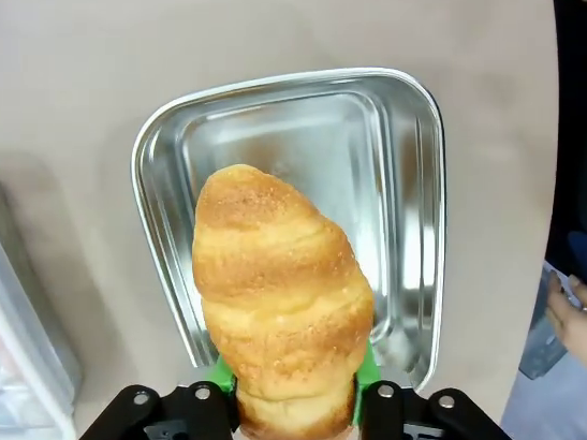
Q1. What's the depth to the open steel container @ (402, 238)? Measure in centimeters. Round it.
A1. The depth is 21 cm.

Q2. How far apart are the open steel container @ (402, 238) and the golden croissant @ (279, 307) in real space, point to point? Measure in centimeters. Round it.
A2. My estimate is 13 cm.

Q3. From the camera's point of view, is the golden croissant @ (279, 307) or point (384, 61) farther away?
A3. Probably point (384, 61).

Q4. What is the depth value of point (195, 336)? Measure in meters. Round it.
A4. It's 0.18 m away.

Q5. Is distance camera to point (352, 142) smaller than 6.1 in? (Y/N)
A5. N.

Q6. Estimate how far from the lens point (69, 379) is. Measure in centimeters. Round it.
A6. Depth: 20 cm.

